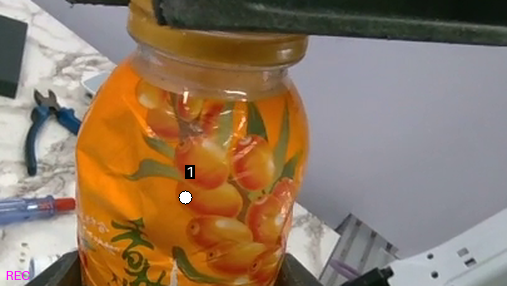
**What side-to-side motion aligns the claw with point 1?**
It's 0.3 centimeters right.

